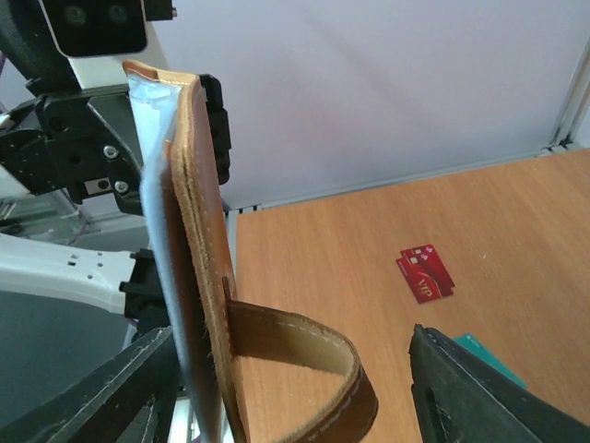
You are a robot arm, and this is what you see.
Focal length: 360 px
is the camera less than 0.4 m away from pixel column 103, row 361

no

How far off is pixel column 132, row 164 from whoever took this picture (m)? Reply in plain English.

The depth of pixel column 132, row 164 is 0.169 m.

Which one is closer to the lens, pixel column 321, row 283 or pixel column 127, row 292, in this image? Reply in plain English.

From the camera's viewpoint, the closer of pixel column 321, row 283 and pixel column 127, row 292 is pixel column 127, row 292.

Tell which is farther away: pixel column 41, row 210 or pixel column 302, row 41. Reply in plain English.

Seen from the camera, of pixel column 41, row 210 and pixel column 302, row 41 the further one is pixel column 41, row 210.

